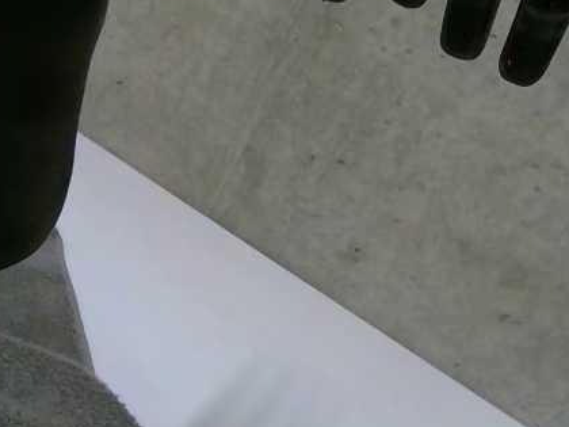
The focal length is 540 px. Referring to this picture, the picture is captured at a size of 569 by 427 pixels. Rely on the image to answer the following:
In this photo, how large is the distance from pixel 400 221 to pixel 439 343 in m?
0.168

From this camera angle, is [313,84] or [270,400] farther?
[313,84]

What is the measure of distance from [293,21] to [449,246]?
35.1 cm

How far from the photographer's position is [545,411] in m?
0.663

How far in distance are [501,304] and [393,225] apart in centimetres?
16.5

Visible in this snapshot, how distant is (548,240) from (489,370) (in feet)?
0.604

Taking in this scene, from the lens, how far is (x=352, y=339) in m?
0.671

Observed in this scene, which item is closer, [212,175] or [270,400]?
[270,400]

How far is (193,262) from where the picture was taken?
2.171 ft

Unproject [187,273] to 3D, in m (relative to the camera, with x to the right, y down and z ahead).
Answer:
(-0.113, 0.070, 0.637)

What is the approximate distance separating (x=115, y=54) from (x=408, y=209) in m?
0.477

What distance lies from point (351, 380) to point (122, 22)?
1.908 ft

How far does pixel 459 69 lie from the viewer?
625 millimetres

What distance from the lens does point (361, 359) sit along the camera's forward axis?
0.640m

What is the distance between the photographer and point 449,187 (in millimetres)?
655

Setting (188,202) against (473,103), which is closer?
(473,103)

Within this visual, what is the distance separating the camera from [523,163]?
0.620 metres

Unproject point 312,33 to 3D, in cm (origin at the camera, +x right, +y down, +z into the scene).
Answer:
(3.6, -23.3, 67.9)

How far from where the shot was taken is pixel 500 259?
2.130 feet

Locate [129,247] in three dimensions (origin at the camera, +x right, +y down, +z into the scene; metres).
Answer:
(-0.180, 0.039, 0.631)

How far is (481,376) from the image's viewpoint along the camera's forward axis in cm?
68.3
